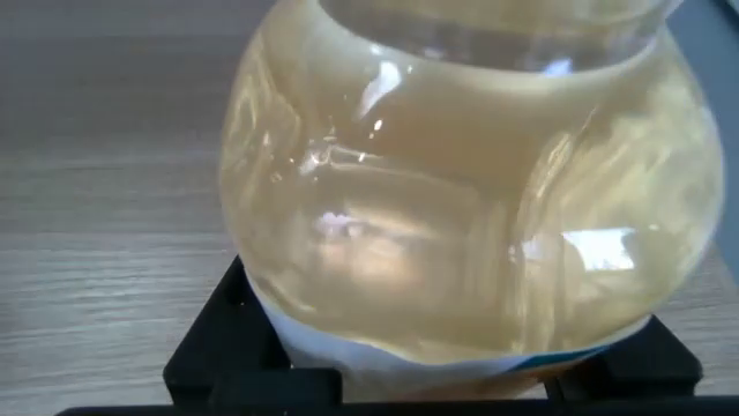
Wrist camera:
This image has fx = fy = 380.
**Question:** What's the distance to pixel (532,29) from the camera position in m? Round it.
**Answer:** Around 0.26 m

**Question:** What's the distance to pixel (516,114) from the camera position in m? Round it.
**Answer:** Around 0.23 m

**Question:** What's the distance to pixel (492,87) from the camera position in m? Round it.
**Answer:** Around 0.24 m

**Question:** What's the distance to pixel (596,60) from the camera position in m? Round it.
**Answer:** Around 0.26 m

